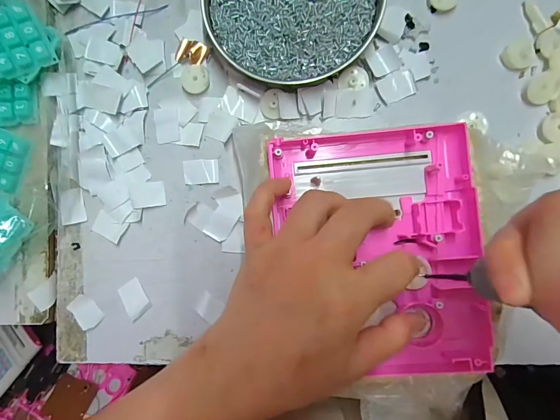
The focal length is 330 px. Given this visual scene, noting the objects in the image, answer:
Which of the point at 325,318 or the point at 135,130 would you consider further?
the point at 135,130

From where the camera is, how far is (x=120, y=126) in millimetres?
268

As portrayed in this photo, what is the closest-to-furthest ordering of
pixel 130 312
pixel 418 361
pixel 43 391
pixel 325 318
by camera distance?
pixel 325 318 < pixel 418 361 < pixel 130 312 < pixel 43 391

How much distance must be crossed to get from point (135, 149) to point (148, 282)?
113mm

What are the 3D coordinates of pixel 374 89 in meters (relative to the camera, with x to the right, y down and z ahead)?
(0.074, -0.096, 0.275)

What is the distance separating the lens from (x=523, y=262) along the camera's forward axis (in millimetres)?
123

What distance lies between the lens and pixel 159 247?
0.882 ft

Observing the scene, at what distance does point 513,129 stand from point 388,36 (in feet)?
0.401

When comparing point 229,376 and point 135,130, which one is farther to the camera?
point 135,130

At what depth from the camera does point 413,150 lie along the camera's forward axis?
245mm

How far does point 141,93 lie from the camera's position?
10.58 inches

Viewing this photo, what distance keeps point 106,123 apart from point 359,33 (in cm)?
21.2

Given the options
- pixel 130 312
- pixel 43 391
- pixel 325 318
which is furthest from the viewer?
pixel 43 391

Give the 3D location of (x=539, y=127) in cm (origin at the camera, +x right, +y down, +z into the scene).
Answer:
(19.7, -6.4, 27.7)

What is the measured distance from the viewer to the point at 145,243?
26.9 cm

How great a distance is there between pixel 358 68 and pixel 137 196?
207mm

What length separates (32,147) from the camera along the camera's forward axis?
25.9 cm

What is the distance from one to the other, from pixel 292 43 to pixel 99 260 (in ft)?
0.779

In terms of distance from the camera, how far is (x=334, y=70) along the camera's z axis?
0.847 feet

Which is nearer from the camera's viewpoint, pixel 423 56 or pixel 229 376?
pixel 229 376

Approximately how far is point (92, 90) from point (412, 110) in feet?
0.863

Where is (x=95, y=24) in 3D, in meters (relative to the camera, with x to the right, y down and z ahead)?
(-0.159, -0.159, 0.271)

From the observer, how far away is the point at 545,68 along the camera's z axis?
0.277 m
